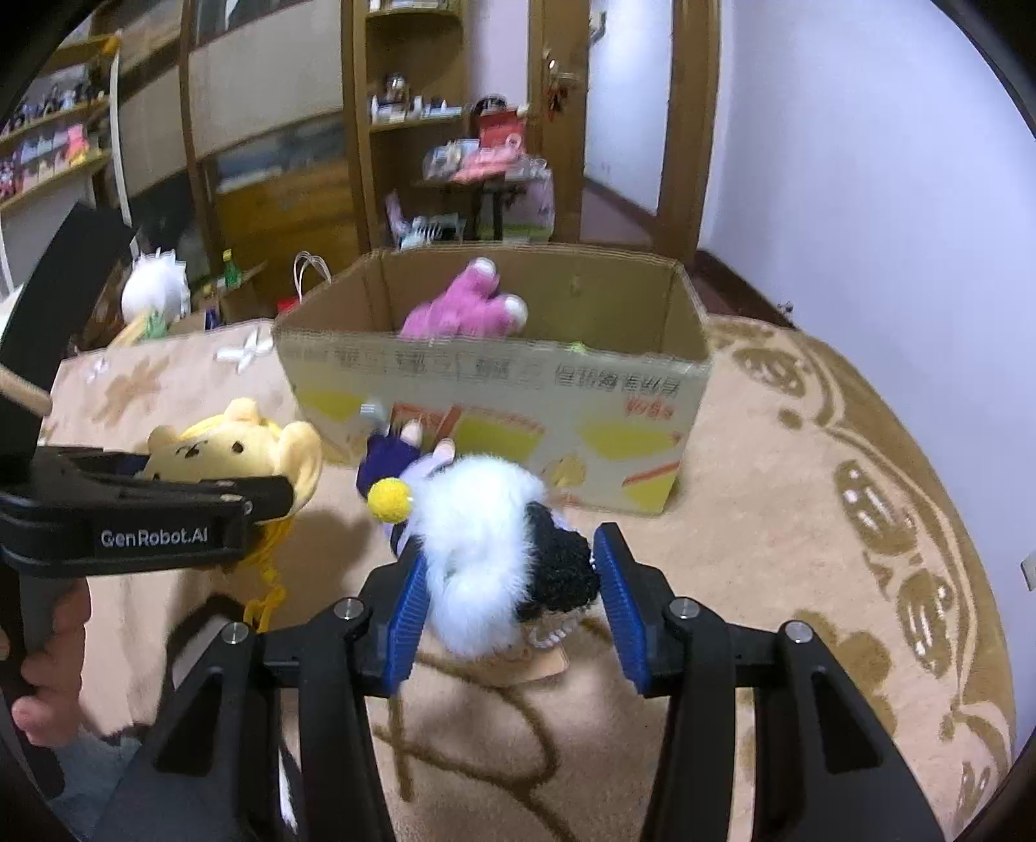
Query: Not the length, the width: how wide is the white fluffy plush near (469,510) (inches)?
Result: I'd estimate 1.1 in.
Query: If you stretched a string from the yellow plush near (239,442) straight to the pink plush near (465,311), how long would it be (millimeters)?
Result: That's roughly 178 mm.
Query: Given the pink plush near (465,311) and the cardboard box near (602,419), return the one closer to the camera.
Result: The cardboard box is closer to the camera.
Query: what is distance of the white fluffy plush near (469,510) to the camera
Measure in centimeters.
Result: Close to 10.4 cm.
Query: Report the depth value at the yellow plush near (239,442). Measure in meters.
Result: Approximately 0.147 m.
